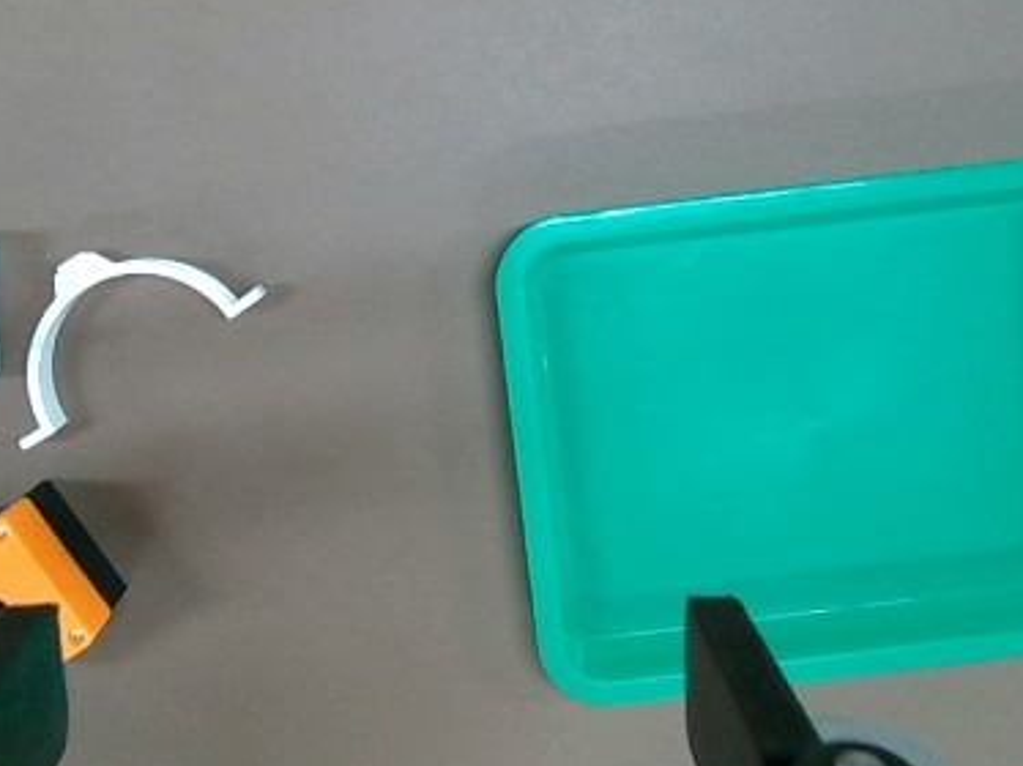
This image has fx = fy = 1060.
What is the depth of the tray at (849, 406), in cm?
56.7
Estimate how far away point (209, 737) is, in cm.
58.9
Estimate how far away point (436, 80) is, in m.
0.56
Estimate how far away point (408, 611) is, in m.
0.58
